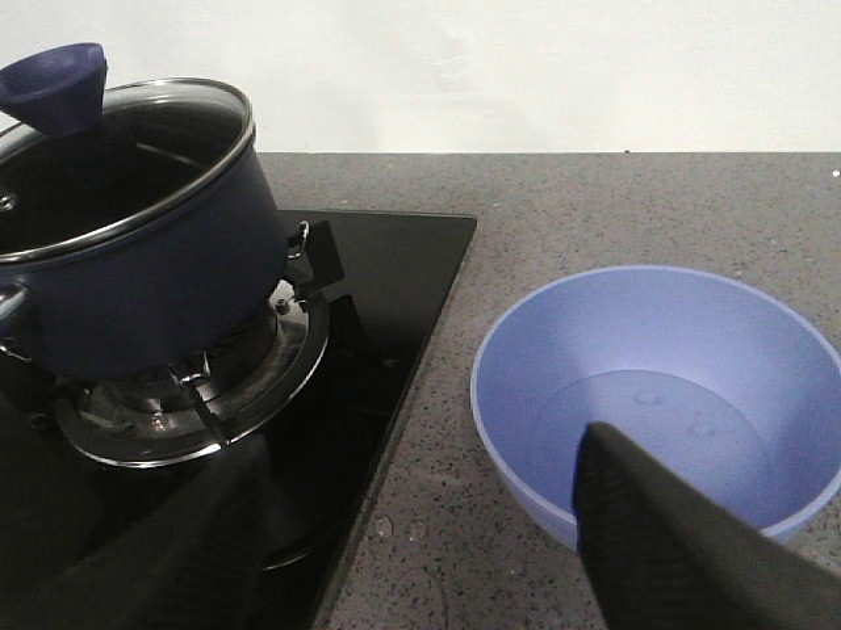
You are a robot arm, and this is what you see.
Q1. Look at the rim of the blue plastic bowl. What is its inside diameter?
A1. 138 mm.

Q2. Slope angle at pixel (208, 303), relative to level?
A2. 89 deg.

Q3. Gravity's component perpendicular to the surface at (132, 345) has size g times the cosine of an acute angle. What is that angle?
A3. 88 deg.

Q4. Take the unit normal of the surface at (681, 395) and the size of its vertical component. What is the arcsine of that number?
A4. 63 deg.

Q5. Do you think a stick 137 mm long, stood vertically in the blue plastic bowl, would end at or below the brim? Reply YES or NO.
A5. NO.

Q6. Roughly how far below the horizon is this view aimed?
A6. 42 deg.

